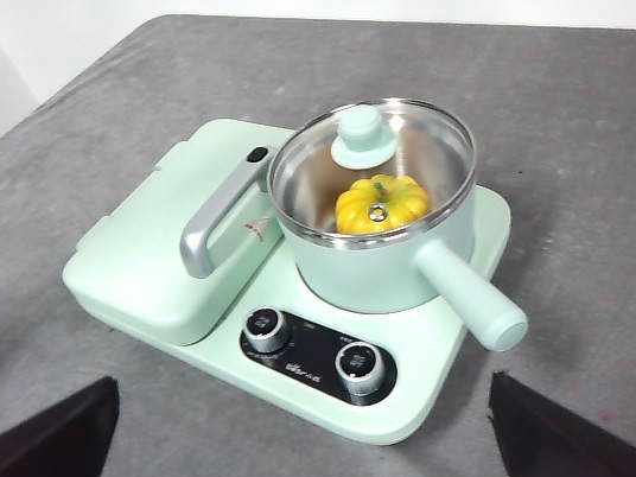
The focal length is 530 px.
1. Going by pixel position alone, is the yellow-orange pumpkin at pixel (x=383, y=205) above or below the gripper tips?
Above
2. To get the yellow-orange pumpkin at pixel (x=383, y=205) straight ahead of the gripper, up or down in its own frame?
Down
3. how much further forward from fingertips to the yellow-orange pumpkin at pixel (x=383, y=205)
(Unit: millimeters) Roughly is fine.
Roughly 250 millimeters
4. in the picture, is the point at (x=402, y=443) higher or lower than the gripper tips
Lower
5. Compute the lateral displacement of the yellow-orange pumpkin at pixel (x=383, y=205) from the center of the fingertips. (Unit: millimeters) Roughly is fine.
54 millimeters to the right
